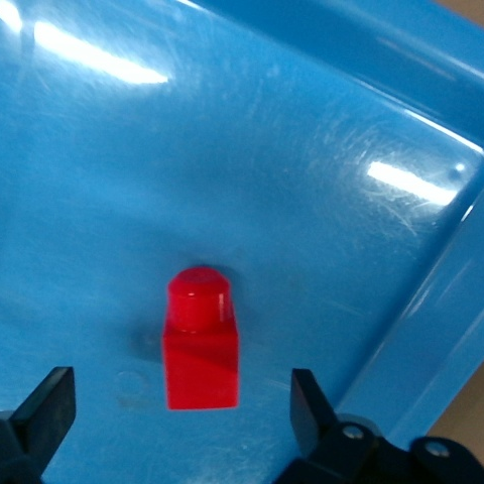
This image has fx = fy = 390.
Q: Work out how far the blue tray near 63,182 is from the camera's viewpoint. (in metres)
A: Estimated at 0.163 metres.
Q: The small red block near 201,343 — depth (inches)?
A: Maybe 6.0 inches.
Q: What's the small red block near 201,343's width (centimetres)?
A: Approximately 3.0 centimetres.
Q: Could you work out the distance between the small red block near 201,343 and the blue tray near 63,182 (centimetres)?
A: I get 8.7 centimetres.
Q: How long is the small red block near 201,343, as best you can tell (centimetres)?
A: I'd say 6.0 centimetres.
